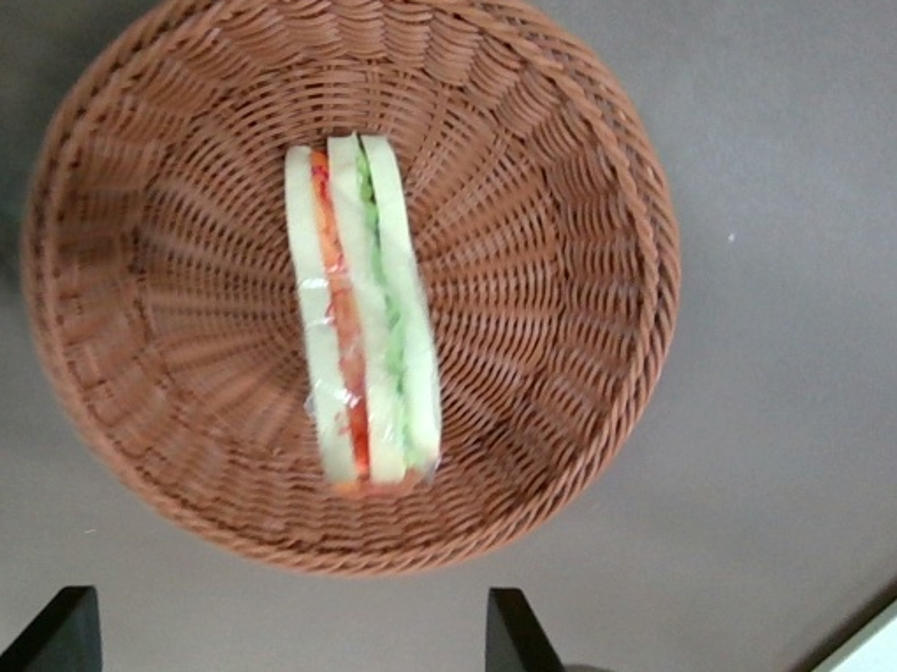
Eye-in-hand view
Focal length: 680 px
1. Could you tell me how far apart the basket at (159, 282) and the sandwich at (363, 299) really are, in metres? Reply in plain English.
Between the basket at (159, 282) and the sandwich at (363, 299), the distance is 0.131 m.
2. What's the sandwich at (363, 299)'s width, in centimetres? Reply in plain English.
Side to side, the width of the sandwich at (363, 299) is about 5.0 cm.
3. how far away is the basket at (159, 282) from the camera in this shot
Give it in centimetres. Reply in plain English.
The basket at (159, 282) sits 35.2 cm from the camera.
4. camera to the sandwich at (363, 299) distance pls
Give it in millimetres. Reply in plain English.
Looking through the camera, the sandwich at (363, 299) is about 273 mm away.
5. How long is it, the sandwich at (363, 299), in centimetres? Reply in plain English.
The longest visible dimension of the sandwich at (363, 299) is 15.1 cm.
